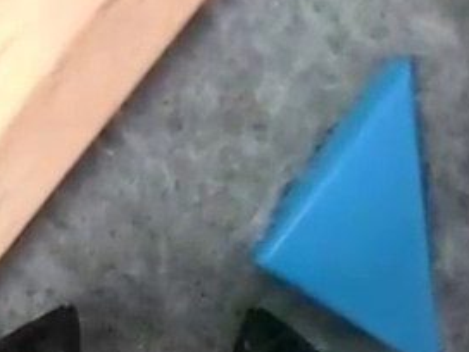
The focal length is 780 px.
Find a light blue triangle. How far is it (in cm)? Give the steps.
Pixel: (361, 223)
Endpoints: (265, 229), (425, 213)
Size in the image = sqrt((425 - 265)^2 + (229 - 213)^2) = 161 px
Actual size ≈ 2.2 cm
Depth = focal length * actual size / size in the image = 780 * 2.2 / 161 = 10.7 cm
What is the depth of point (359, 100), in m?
0.109
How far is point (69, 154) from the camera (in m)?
0.102
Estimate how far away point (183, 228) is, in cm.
11.6
